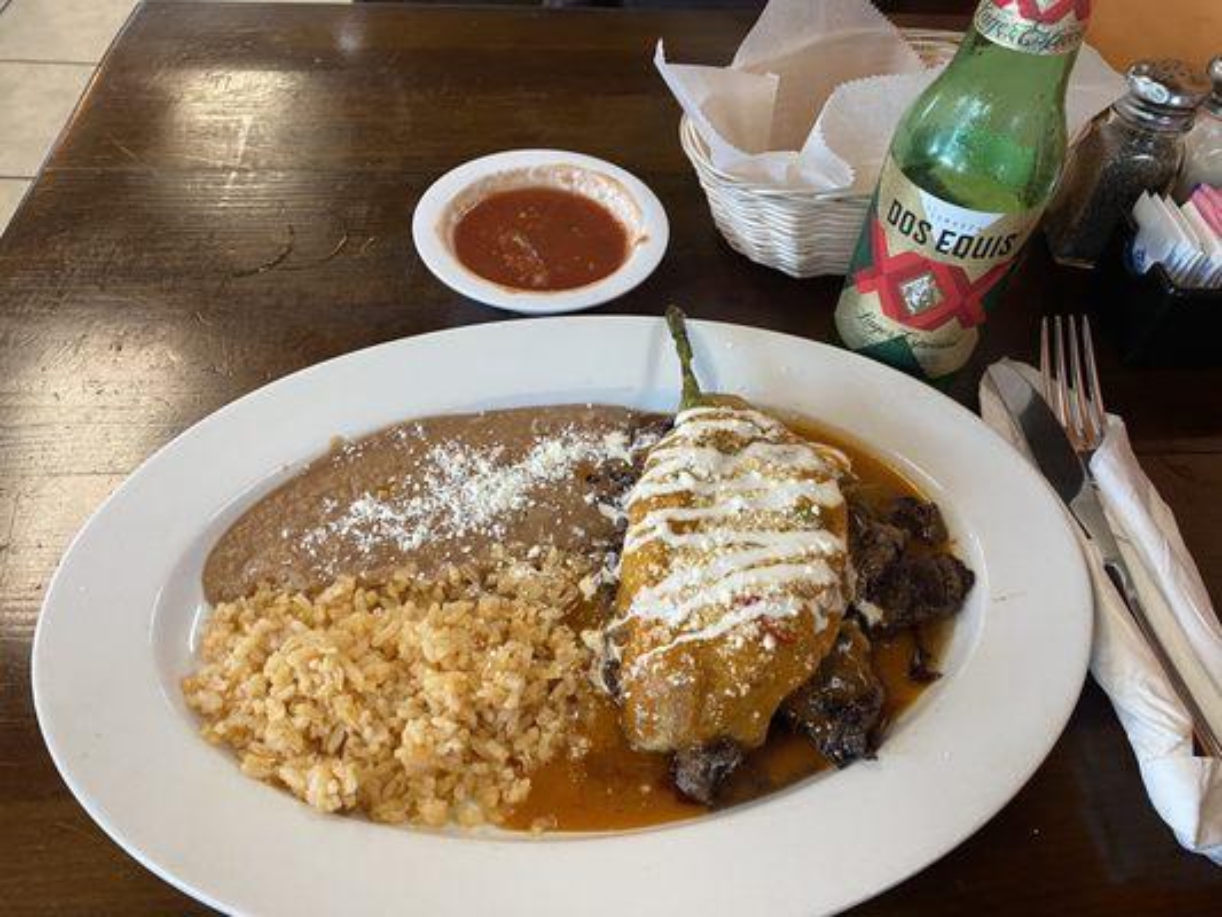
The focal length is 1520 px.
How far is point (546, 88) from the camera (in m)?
0.752
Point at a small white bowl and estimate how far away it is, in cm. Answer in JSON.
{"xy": [535, 175], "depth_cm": 67.2}
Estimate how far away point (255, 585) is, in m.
0.551
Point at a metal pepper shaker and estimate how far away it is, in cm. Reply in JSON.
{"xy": [1124, 159], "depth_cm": 63.0}
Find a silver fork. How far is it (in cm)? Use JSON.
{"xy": [1074, 381], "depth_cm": 61.4}
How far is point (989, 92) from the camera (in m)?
0.561
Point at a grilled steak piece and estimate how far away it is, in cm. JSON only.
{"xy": [840, 700], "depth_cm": 52.1}
